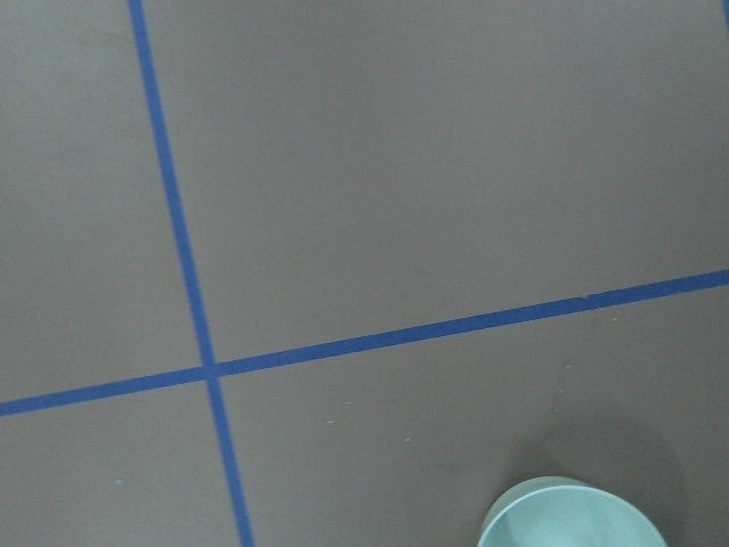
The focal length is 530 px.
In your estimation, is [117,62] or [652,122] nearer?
[652,122]

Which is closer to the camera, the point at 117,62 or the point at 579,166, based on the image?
the point at 579,166

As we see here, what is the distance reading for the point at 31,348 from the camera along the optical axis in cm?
39.3

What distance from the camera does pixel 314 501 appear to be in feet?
1.24

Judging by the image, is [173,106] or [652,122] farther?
[173,106]

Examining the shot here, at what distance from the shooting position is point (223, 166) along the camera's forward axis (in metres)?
0.38

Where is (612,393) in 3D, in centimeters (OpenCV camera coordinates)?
(17.0, 8.1, 36.2)

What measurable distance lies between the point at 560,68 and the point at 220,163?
0.807 feet

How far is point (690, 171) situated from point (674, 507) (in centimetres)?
22.9

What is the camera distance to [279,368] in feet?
1.24

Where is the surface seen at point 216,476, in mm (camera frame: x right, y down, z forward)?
(-107, 146, 384)

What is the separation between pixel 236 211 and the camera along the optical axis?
0.38m

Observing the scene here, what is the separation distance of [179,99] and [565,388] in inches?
13.41

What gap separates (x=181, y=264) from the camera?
38.3 cm

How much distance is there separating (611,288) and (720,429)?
0.12 metres

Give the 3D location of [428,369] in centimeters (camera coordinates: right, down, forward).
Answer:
(4.5, 6.6, 37.1)

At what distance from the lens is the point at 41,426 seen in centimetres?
39.4

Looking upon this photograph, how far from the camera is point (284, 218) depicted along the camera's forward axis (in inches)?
14.84

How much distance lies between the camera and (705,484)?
0.36 m

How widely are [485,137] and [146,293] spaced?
0.27 meters

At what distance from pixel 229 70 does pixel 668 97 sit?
304 millimetres
